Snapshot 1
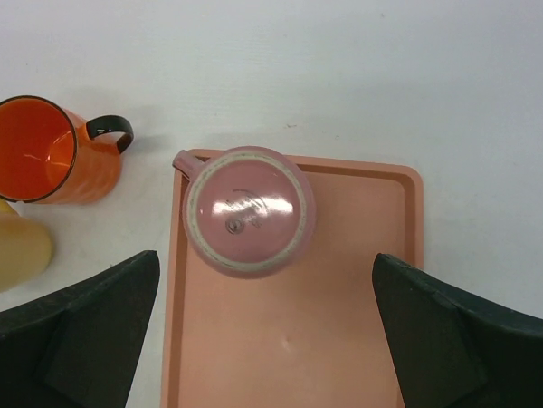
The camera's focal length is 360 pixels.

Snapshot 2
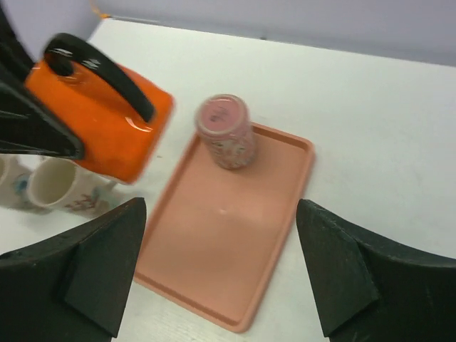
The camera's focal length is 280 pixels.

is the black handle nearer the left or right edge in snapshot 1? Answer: left
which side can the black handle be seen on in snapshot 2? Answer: left
